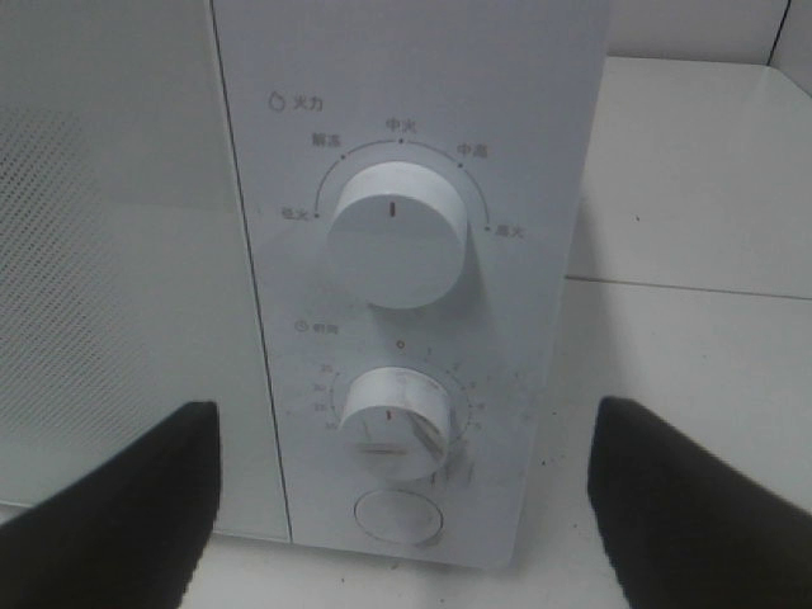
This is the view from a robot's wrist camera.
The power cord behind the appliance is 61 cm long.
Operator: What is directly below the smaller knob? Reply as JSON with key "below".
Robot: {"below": "round button"}
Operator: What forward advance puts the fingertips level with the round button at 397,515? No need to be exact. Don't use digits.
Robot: one hundred two millimetres
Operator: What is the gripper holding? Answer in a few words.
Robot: Nothing, it's empty.
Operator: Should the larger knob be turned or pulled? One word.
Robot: Turned
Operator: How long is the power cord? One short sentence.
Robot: The power cord is 61 cm long.
